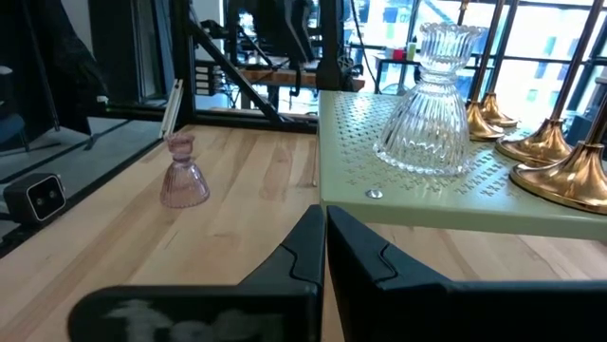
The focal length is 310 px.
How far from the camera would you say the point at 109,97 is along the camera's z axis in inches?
32.44

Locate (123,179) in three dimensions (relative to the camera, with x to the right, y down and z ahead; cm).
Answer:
(-28.8, 1.1, 49.4)

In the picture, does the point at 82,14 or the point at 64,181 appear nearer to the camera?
the point at 64,181

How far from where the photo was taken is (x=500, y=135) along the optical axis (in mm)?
289

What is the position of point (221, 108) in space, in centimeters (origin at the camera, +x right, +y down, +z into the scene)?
(-21.9, -17.1, 83.4)

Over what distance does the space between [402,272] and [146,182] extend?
0.504 meters

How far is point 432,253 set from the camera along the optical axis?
37.0cm

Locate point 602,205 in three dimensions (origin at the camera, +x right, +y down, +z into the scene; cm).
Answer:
(16.6, 1.9, 16.9)

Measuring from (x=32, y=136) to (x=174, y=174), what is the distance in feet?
10.495

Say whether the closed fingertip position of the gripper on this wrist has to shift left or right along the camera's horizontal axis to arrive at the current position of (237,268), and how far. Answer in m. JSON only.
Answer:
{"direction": "left", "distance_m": 0.080}

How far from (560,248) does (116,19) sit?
13.696ft

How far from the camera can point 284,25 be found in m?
0.399

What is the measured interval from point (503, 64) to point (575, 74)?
4.689 meters

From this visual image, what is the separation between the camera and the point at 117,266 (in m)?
0.320

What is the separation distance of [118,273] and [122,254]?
0.096 ft

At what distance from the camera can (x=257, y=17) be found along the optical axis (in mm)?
388

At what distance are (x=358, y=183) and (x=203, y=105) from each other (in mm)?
728

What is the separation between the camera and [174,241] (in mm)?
363

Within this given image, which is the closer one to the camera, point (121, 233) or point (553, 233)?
point (553, 233)

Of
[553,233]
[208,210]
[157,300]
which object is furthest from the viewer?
[208,210]

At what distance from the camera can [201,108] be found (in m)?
0.812

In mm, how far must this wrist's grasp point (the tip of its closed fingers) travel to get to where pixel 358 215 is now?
60

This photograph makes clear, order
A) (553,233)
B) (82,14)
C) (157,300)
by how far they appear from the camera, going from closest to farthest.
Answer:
(157,300), (553,233), (82,14)

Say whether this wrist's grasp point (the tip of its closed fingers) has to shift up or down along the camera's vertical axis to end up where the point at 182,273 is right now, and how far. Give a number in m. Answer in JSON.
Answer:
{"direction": "down", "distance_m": 0.086}

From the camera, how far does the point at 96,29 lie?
3.332m

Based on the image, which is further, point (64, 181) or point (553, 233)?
point (64, 181)

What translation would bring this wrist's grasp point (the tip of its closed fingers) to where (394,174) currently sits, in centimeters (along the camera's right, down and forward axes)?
(4.8, -1.7, 8.8)
